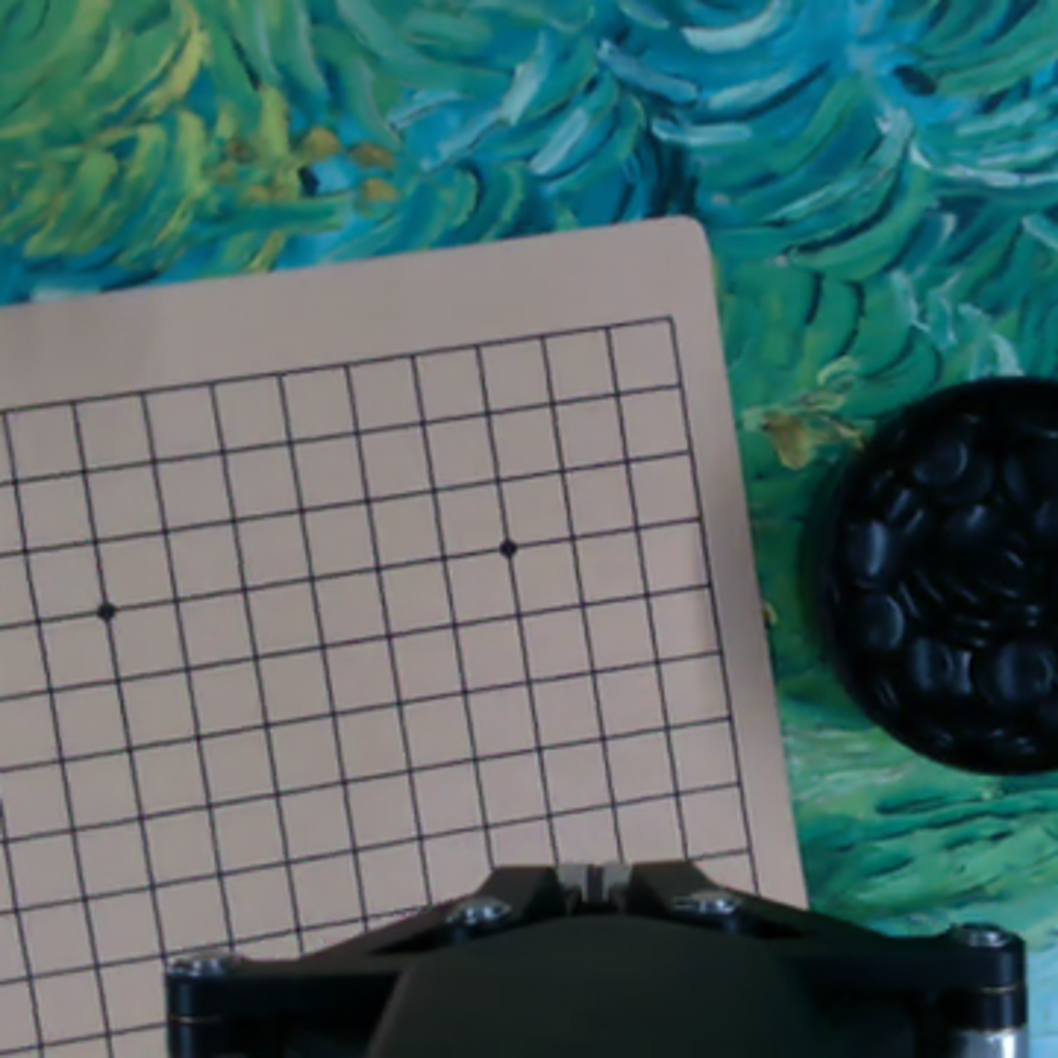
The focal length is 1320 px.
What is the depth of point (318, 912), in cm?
46.2
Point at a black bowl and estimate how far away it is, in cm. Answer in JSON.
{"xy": [1015, 545], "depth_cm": 44.0}
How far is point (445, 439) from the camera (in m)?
0.460
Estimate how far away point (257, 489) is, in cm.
45.6
